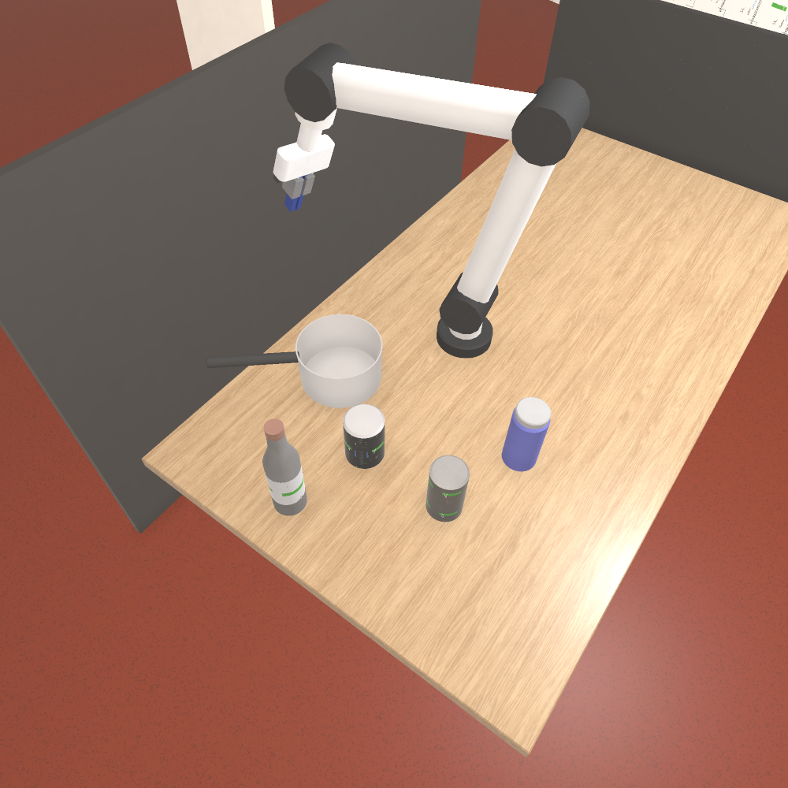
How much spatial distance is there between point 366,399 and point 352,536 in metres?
0.296

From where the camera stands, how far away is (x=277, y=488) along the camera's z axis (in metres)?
1.067

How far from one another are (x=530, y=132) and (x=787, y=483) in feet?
4.986

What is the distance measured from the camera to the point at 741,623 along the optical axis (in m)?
1.668

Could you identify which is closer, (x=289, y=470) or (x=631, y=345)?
(x=289, y=470)

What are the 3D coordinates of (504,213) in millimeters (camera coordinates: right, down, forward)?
(186, -303, 1091)

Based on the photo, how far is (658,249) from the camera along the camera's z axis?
160.6cm

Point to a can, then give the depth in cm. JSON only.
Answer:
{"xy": [447, 488], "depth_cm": 104.6}

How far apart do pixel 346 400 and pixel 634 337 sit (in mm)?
653

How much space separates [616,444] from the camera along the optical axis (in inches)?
49.10

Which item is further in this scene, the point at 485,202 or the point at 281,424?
the point at 485,202

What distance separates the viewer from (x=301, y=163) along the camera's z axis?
48.07 inches

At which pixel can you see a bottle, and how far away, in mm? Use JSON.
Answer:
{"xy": [283, 470], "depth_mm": 1030}

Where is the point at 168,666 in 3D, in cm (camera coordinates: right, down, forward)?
(-55.0, 66.3, 158.0)

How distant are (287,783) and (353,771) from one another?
0.147 metres

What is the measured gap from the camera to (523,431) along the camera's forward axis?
110.5 centimetres

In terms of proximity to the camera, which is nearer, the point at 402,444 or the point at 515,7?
the point at 402,444

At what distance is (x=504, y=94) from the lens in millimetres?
970

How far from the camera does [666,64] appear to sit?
5.561 feet
